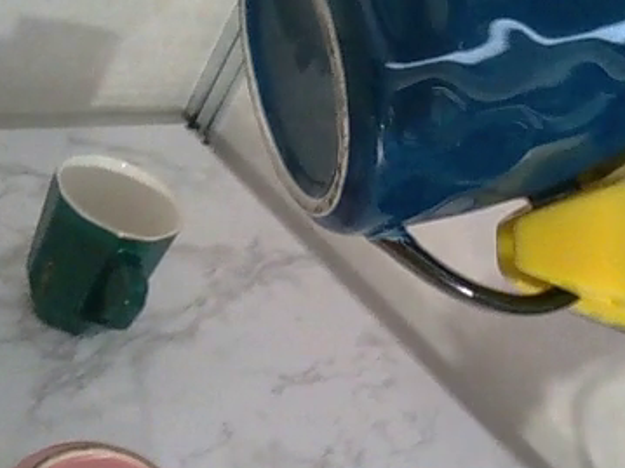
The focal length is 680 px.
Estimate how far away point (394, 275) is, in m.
0.816
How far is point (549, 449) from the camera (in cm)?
78.5
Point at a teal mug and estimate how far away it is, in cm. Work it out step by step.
Location: (72, 275)
Edge pixels: (72, 332), (129, 164)
Size in the image = √((129 - 72)² + (332 - 164)²) = 177 px
Real size ≈ 12.5 cm
Depth = focal length × real size / size in the image = 680 × 12.5 / 177 = 48.0 cm
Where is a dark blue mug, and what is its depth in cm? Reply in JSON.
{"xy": [455, 61], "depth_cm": 14.2}
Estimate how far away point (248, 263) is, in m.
0.682
